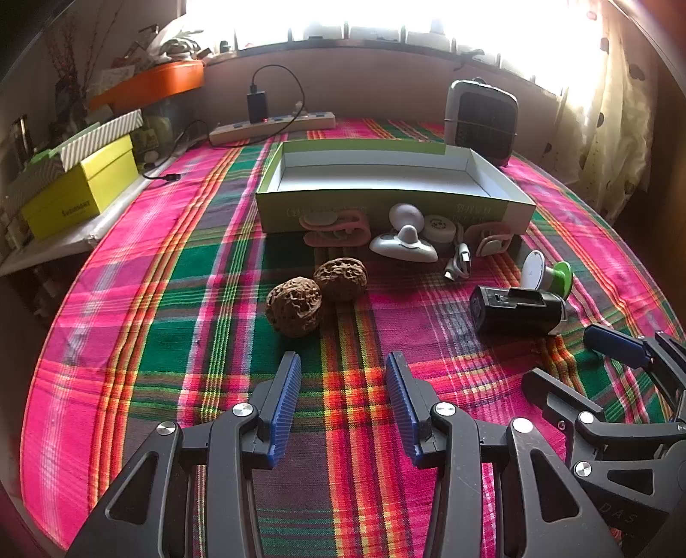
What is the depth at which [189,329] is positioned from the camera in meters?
0.139

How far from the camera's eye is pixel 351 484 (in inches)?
3.46

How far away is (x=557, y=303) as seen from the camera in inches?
4.84

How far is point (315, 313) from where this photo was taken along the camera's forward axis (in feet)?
0.424

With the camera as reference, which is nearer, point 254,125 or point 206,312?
point 206,312

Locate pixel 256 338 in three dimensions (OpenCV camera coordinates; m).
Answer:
(-0.047, 0.026, 0.137)

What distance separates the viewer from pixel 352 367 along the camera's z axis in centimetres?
12.6

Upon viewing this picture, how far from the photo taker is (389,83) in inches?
19.31

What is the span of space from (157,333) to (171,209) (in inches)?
7.00

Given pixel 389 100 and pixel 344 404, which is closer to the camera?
pixel 344 404

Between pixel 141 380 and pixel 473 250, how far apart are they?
24.6 cm

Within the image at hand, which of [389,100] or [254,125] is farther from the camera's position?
[389,100]

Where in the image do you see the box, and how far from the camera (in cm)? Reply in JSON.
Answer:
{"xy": [386, 206], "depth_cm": 18.4}

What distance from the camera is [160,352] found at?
12.7 centimetres

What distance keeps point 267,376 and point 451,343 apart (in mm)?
98

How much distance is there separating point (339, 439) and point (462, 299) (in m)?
0.111

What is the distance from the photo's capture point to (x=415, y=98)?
0.518m

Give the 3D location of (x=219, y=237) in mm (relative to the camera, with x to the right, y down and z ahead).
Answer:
(-103, -46, 200)
